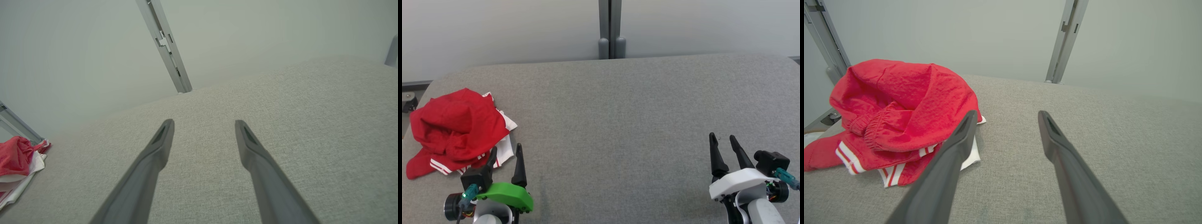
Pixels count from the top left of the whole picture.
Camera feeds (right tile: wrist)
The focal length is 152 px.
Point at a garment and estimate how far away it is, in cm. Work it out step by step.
Position in the image: (897, 105)
Edge pixels: (884, 186), (908, 63)
Apparent size = √((908 - 884)² + (186 - 63)²) = 125 px
Actual size ≈ 15.9 cm
Depth = focal length × actual size / apparent size = 152 × 15.9 / 125 = 19.3 cm
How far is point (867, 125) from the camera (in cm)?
17.4
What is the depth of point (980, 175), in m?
0.200
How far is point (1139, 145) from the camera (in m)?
0.259
